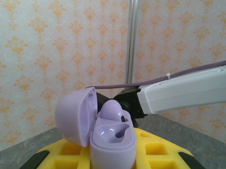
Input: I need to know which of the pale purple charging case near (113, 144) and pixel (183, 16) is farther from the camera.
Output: pixel (183, 16)
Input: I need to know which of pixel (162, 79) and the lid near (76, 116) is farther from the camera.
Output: pixel (162, 79)
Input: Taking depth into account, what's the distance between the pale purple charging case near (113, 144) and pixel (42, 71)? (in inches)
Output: 20.6
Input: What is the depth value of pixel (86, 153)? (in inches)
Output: 2.4
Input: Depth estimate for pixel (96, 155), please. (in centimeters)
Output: 5.3
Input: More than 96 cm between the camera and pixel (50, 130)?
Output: no
